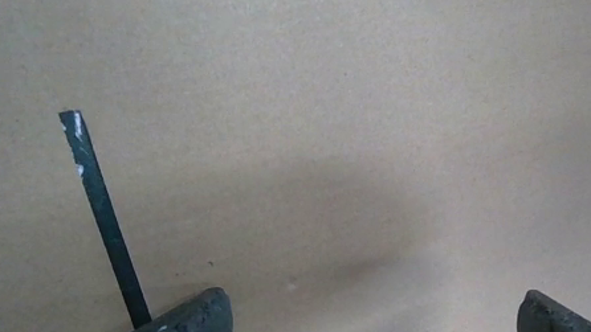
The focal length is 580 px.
is the thin dark slit near (76, 131) on the gripper's right side
Write 1 for yes and 0 for no. -> 0
